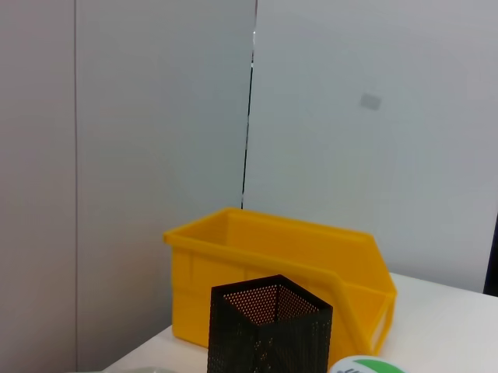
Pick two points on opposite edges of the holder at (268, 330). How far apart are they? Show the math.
Physical span ≈ 9.6 cm
Edge pixels: (209, 324), (331, 324)
Span in pixels = 331 − 209 = 122 px
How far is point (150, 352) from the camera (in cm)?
47.9
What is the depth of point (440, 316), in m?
0.602
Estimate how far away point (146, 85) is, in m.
0.535
